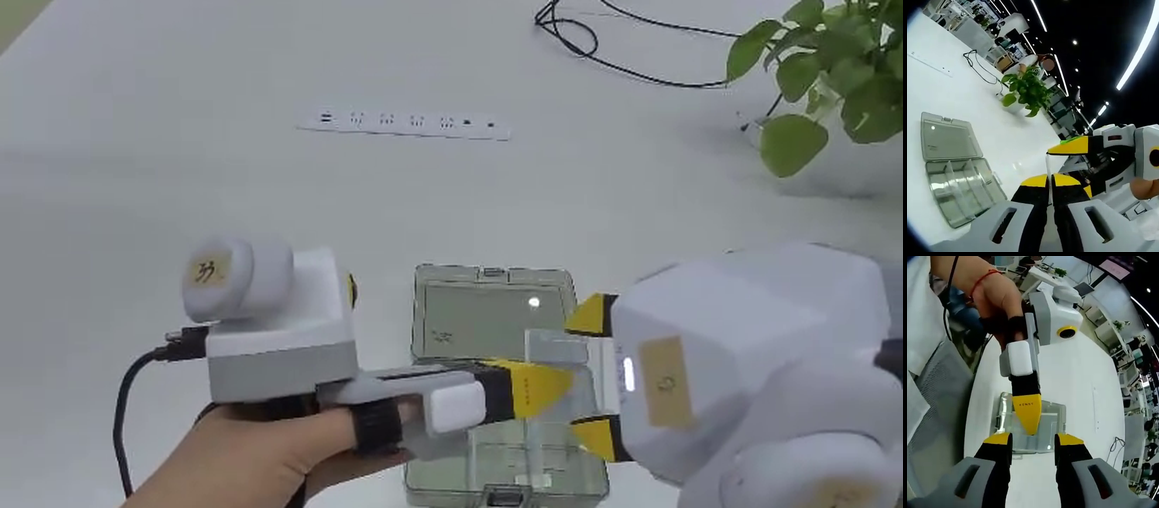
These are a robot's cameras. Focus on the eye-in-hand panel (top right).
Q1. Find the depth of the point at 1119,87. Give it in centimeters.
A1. about 191.0 centimeters

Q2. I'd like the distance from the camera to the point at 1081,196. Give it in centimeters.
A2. about 6.0 centimeters

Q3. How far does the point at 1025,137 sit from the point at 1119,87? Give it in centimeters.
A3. about 261.2 centimeters

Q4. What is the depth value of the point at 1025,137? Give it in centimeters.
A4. about 67.2 centimeters

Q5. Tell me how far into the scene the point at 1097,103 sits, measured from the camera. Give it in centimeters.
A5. about 420.9 centimeters

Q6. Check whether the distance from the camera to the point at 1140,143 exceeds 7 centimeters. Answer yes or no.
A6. yes

